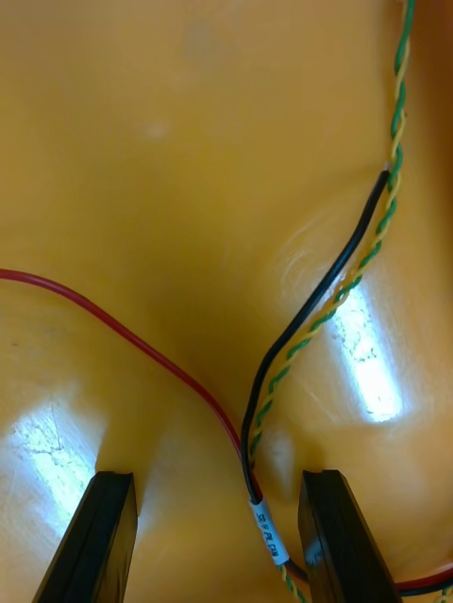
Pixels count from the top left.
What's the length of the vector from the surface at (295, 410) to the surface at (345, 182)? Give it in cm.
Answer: 5.7 centimetres
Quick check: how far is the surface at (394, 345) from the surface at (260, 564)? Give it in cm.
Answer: 8.1 centimetres
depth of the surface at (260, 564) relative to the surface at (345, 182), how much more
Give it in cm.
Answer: 3.7 centimetres
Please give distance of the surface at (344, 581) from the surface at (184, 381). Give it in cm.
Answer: 5.1 centimetres
